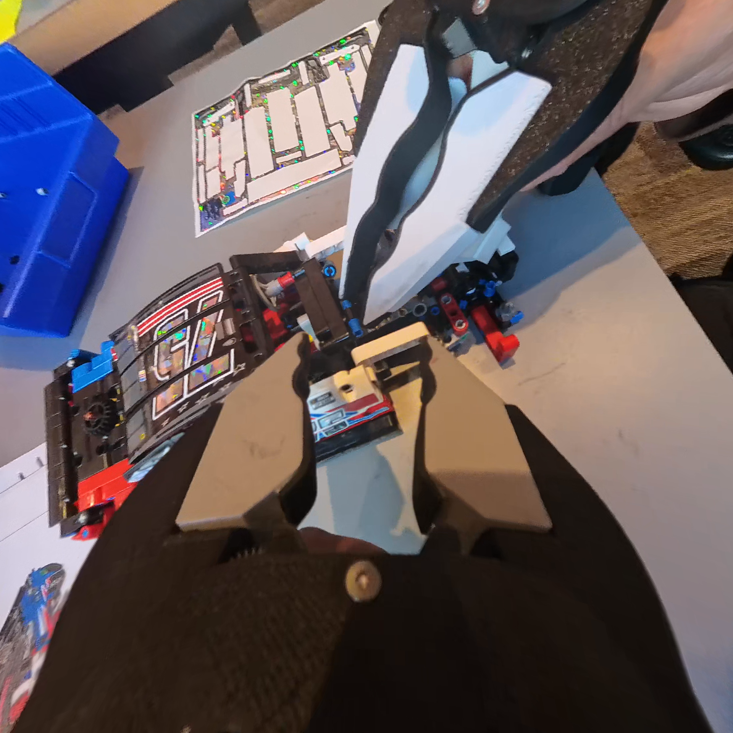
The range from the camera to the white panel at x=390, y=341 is 0.146 m.
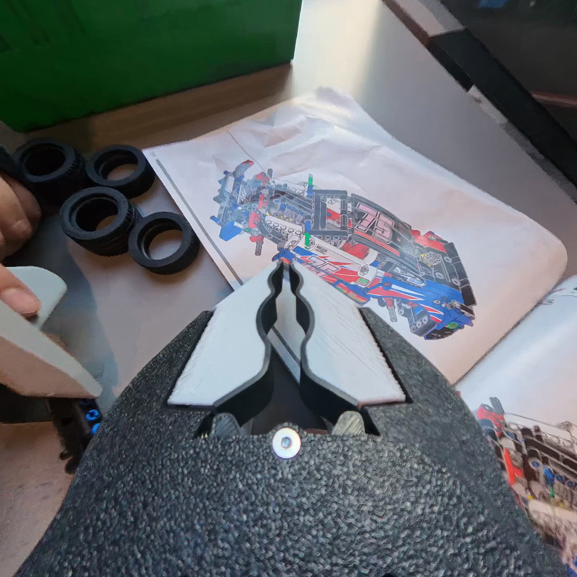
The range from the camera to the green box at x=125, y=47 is 0.187 m.
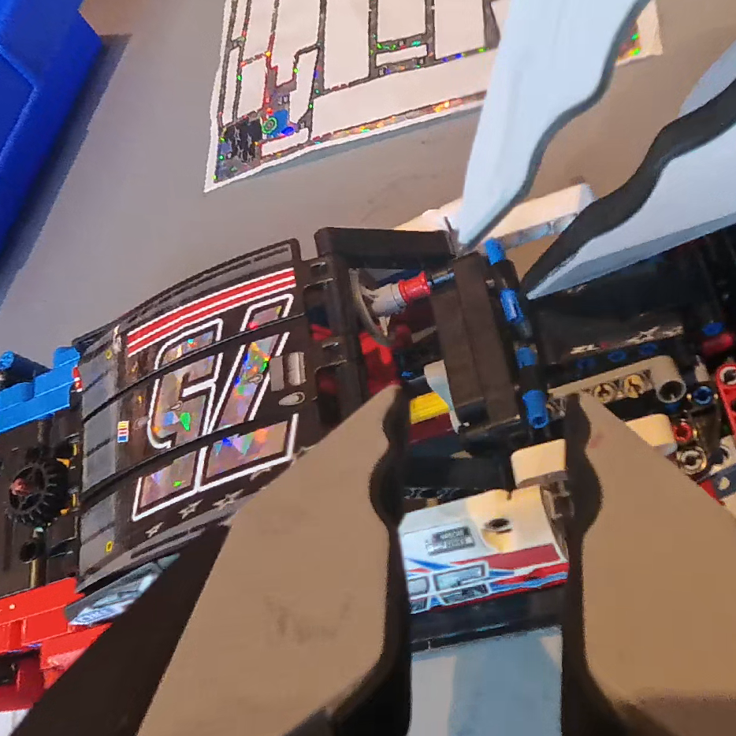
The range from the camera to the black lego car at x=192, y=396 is 0.174 m.
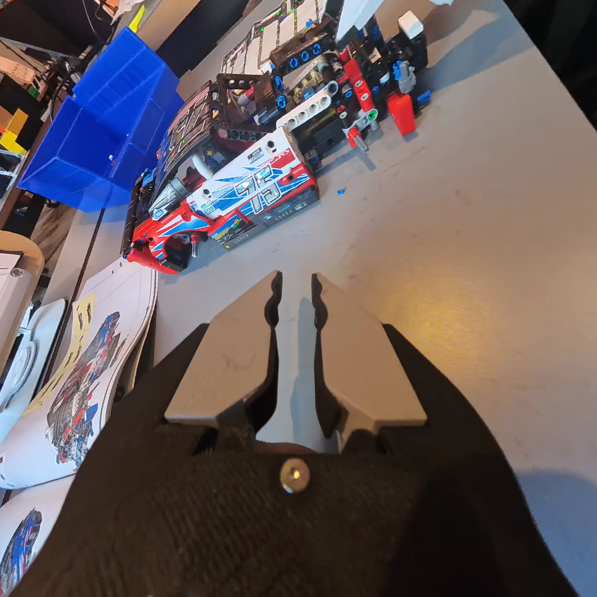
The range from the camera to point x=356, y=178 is 0.182 m.
